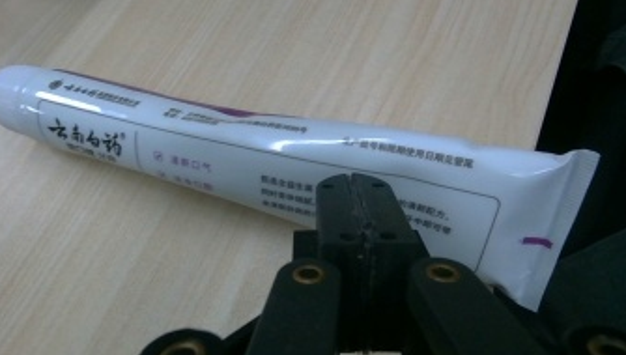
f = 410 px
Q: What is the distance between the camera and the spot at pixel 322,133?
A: 114 mm.
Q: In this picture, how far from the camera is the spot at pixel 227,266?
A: 136 mm.
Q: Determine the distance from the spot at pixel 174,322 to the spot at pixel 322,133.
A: 77 mm.
